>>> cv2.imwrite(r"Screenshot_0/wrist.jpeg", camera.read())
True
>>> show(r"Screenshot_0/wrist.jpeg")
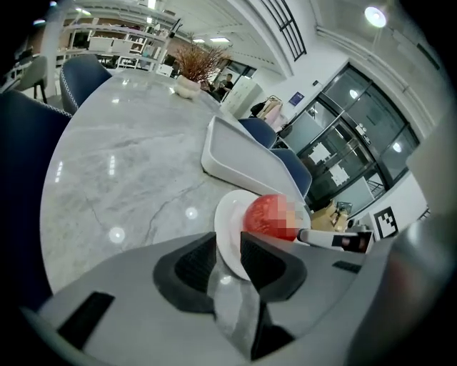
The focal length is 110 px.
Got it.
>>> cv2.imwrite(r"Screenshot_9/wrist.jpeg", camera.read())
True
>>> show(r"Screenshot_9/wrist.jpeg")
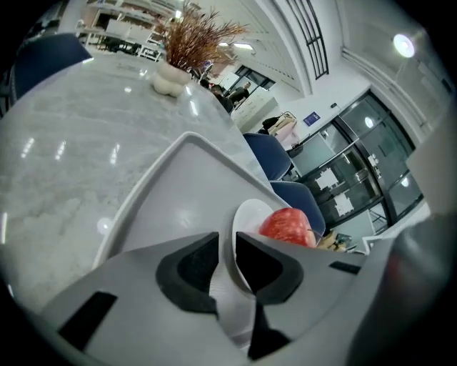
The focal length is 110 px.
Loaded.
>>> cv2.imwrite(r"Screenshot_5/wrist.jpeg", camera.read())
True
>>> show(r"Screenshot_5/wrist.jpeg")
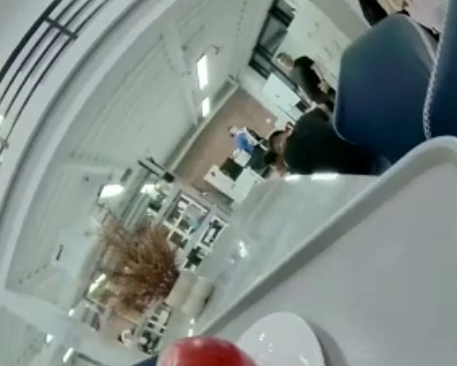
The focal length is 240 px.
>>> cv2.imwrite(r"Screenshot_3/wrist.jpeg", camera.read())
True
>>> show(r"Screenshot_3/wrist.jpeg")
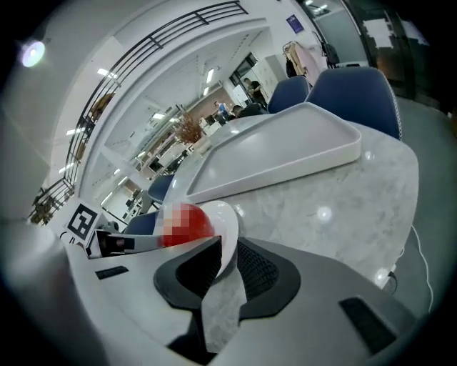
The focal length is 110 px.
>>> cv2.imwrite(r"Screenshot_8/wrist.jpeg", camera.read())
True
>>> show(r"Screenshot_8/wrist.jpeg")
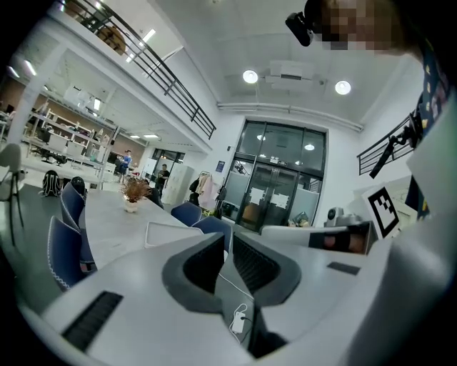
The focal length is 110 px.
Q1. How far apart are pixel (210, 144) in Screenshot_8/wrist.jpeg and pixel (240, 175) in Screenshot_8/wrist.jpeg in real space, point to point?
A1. 175.7 centimeters.

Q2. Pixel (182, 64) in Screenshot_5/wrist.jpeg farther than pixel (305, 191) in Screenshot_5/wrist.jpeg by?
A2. 367.3 centimeters.

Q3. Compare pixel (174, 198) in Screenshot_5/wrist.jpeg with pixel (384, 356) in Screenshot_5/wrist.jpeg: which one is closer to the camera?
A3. Pixel (384, 356) in Screenshot_5/wrist.jpeg.

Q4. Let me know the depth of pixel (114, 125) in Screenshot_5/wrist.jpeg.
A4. 377.8 centimeters.

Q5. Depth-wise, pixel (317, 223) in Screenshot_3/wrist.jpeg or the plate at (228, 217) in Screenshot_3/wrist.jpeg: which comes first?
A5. Pixel (317, 223) in Screenshot_3/wrist.jpeg.

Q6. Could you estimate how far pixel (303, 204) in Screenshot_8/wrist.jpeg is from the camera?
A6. 320.7 centimeters.

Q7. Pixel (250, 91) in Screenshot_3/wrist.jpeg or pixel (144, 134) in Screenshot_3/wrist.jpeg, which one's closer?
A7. Pixel (144, 134) in Screenshot_3/wrist.jpeg.

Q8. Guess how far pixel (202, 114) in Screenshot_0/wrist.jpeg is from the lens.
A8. 37.7 centimeters.

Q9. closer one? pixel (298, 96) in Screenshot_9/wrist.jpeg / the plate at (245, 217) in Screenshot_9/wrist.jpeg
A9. The plate at (245, 217) in Screenshot_9/wrist.jpeg.

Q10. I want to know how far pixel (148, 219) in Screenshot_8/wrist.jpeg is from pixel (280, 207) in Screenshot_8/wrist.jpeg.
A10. 368.3 centimeters.

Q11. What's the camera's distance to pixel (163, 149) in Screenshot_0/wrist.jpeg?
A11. 17.5 centimeters.

